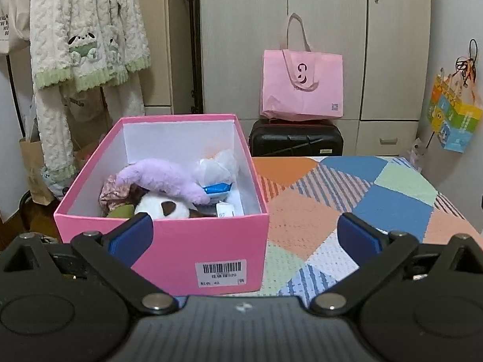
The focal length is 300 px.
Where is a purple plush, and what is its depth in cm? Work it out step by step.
Pixel: (154, 174)
Opposite edges: (124, 168), (202, 187)
Apparent size = √((202 − 124)² + (187 − 168)²) = 80 px
Actual size ≈ 8.8 cm
Depth = focal length × actual size / apparent size = 300 × 8.8 / 80 = 33.0 cm
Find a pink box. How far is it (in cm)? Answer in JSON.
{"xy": [182, 244], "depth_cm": 24.8}
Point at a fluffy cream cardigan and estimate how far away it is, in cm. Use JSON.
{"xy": [88, 35], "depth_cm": 84.1}
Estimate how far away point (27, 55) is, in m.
1.15
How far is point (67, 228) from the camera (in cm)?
23.1
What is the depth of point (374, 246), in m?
0.10
